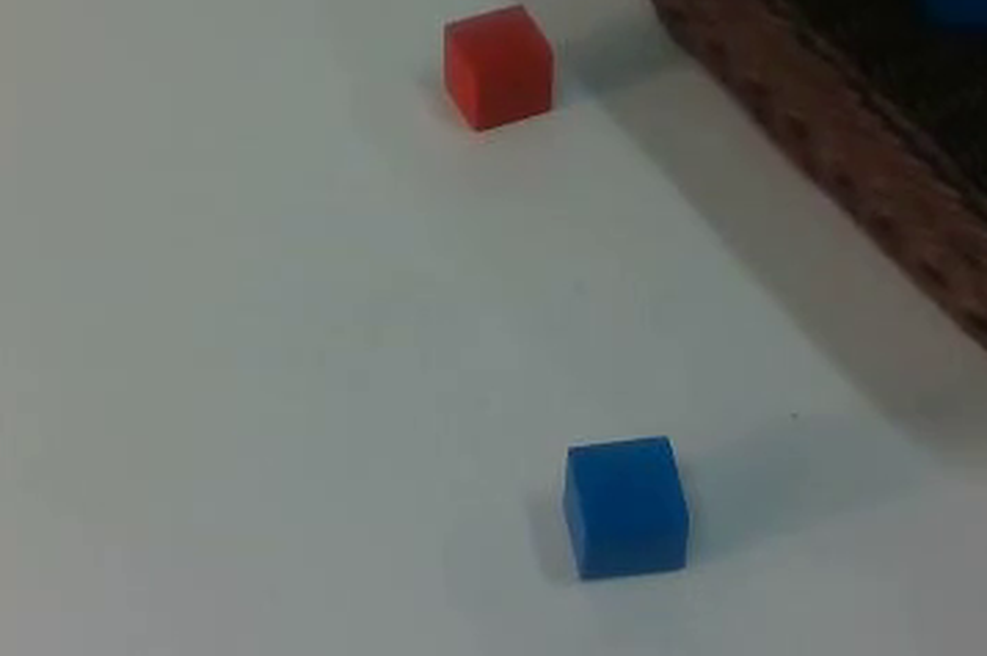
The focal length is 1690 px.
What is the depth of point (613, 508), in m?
0.45
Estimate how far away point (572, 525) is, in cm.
47.0
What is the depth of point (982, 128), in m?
0.56
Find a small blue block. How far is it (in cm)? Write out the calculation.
Position in the image: (627, 511)
Edge pixels: (618, 441), (633, 575)
Size in pixels = sqrt((633 - 618)^2 + (575 - 441)^2) = 135 px
Actual size ≈ 3.7 cm
Depth = focal length * actual size / size in pixels = 1690 * 3.7 / 135 = 46.3 cm
